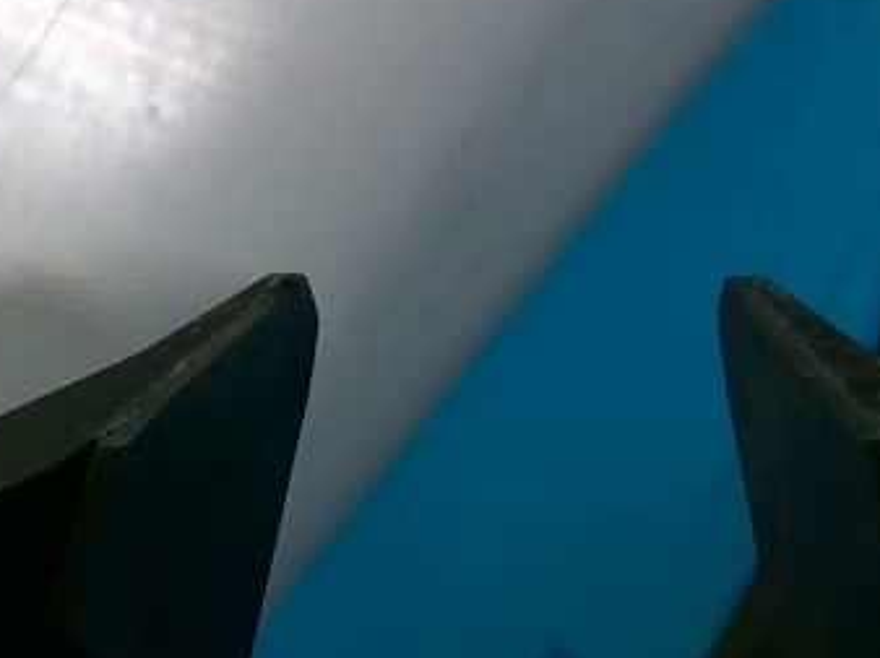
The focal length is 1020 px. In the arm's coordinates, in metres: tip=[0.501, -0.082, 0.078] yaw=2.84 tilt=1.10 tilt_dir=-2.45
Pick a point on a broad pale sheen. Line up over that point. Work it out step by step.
Broad pale sheen: at (24, 14)
Spot straight below the gripper: (261, 257)
Offset right in the image ≈ -0.043 m
Offset up in the image ≈ 0.043 m
Image right, in the arm's axes = (cos(yaw), sin(yaw)) = (cos(2.84), sin(2.84)) = (-0.955, 0.297)
Image up, in the arm's axes = (-sin(yaw), cos(yaw)) = (-0.297, -0.955)
Move = offset right · image right + offset up · image up = -0.043 · (-0.955, 0.297) + 0.043 · (-0.297, -0.955) = (0.028, -0.054) m
New position = tip + move = (0.501, -0.082) + (0.028, -0.054) = (0.529, -0.136) m
Distance to move = √(0.028² + (-0.054)²) = 0.061 m
Lined up before moving (within 0.02 m)? 0.061 ≥ 0.02, so no
